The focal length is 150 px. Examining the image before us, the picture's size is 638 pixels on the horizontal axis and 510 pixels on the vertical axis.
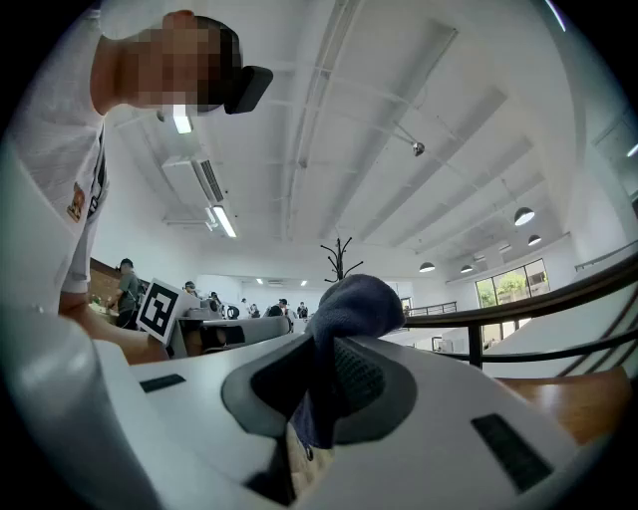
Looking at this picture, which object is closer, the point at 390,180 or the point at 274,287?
the point at 390,180

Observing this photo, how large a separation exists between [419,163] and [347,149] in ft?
5.98

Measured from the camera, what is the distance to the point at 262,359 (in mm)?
68

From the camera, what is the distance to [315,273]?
18.335ft

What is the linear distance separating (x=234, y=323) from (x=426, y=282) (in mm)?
7620

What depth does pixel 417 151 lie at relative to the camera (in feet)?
5.90

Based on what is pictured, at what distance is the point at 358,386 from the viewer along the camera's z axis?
74 millimetres

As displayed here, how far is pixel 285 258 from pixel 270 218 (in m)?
1.66

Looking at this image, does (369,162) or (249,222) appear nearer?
(369,162)

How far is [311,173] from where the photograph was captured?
10.497ft

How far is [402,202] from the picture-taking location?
3.92 metres

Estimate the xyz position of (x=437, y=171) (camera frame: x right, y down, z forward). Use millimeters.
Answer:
(2958, -2220, 2942)

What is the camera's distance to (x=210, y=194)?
2550 mm

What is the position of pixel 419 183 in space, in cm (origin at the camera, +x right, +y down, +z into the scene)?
(262.6, -201.1, 334.9)

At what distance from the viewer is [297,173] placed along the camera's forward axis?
297.3 centimetres

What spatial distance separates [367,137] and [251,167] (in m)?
2.48

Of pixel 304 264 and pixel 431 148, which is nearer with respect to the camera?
pixel 431 148
